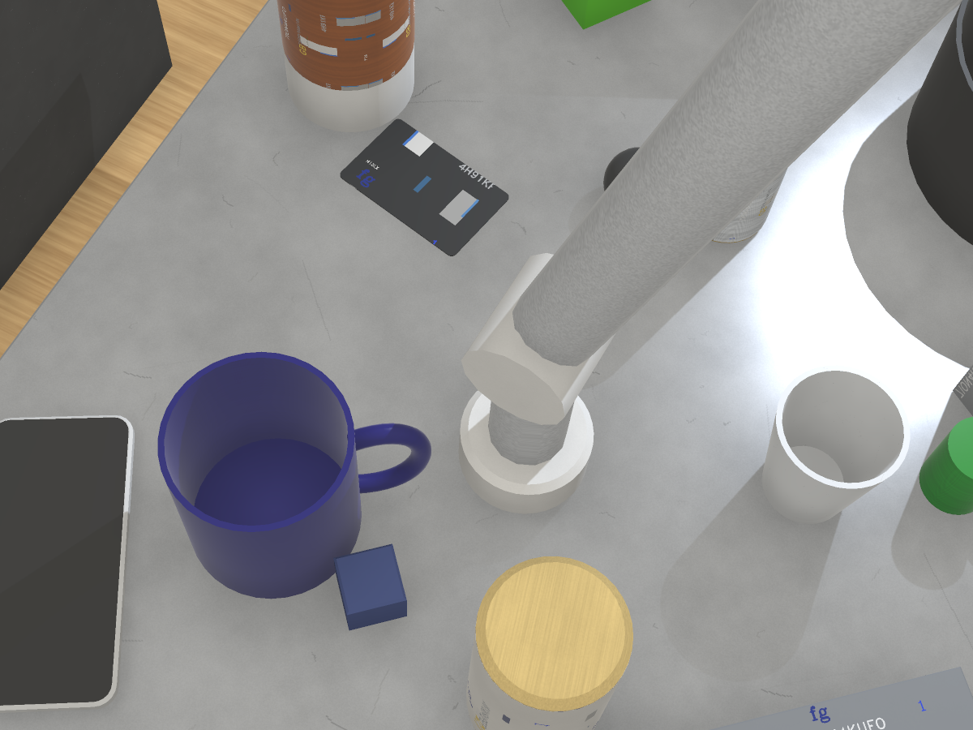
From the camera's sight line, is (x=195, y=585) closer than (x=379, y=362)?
Yes

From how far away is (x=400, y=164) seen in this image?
0.836 m

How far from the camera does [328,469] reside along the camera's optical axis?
2.449ft

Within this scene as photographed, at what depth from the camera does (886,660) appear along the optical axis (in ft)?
2.360

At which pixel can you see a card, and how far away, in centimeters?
(424,186), 83.0 centimeters

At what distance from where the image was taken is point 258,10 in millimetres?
1649

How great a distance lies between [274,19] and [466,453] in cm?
32.3

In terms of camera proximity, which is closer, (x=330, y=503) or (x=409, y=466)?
(x=330, y=503)

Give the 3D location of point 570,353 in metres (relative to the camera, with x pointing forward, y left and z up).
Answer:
(0.596, -0.035, 0.005)

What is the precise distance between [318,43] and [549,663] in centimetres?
37.1

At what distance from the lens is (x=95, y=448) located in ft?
2.432

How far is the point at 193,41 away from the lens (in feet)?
5.333

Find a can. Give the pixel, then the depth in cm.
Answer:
[547, 647], 59.0 cm

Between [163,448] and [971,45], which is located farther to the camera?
[971,45]

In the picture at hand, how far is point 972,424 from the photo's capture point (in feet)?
2.391

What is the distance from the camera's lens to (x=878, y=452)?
718mm

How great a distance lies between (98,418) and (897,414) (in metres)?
0.407

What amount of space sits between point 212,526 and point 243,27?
111.4 centimetres

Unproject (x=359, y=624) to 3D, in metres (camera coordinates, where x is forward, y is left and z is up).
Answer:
(0.707, 0.063, -0.128)
